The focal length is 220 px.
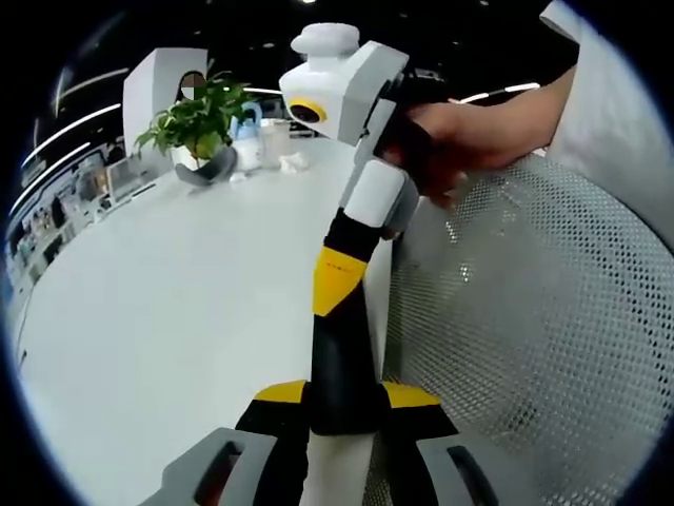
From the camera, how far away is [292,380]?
0.126 m

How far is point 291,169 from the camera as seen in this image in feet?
1.602

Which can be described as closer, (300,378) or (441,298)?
(300,378)

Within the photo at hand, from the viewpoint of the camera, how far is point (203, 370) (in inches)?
4.78

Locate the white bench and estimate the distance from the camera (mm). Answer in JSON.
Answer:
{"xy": [158, 295], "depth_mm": 170}

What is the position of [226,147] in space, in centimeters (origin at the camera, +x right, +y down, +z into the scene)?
(-33.2, -34.0, 47.1)

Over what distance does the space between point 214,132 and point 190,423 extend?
0.626 metres

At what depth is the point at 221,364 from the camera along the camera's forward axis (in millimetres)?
128

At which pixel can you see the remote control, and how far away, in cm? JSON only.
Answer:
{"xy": [340, 357], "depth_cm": 12.2}

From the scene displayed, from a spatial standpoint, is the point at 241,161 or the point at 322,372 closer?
the point at 322,372

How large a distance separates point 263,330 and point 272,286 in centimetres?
4.9

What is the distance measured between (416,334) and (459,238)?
8.6cm

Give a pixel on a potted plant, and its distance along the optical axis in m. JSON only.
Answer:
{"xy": [199, 121], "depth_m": 0.378}

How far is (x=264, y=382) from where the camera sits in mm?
123

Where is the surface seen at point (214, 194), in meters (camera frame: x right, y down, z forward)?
(-0.290, -0.167, 0.396)

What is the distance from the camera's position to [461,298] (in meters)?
0.144

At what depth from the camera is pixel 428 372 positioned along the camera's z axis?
0.454 feet

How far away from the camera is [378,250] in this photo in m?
0.240

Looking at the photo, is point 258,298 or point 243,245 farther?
point 243,245

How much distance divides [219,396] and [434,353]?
0.149m
